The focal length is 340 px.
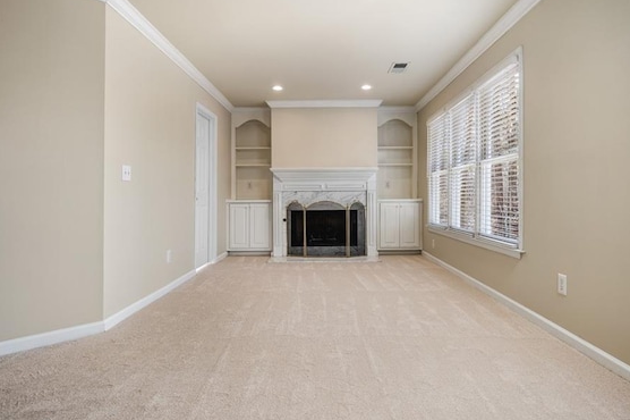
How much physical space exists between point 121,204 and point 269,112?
3.53 m

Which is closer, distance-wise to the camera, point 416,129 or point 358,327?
point 358,327

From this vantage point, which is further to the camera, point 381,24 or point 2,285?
point 381,24

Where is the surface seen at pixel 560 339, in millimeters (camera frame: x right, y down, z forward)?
(1586, 837, 2198)

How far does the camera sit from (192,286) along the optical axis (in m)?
3.68

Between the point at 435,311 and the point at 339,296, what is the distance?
0.88 m

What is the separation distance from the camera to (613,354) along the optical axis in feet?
5.94

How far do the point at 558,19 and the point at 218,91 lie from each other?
12.9ft

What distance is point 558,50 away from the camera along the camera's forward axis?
2.17 meters

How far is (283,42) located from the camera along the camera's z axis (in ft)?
10.5

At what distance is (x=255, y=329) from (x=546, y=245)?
2.12m

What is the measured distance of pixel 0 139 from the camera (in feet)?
6.81

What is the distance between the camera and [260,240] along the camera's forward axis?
5.56 meters

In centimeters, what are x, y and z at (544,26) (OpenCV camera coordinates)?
(160, -128, 231)

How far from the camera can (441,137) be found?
4.51 metres

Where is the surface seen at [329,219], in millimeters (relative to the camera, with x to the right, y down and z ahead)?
(233, 151, 5491)

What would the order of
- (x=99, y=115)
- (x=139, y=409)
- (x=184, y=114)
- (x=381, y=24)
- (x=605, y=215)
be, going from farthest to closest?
(x=184, y=114), (x=381, y=24), (x=99, y=115), (x=605, y=215), (x=139, y=409)

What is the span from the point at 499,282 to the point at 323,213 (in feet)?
9.65

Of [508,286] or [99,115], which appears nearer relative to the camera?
[99,115]

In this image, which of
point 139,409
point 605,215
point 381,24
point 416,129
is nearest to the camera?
point 139,409

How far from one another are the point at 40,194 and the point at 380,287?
291 centimetres

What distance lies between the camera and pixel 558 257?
223 cm

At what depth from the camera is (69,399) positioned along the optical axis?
164 centimetres
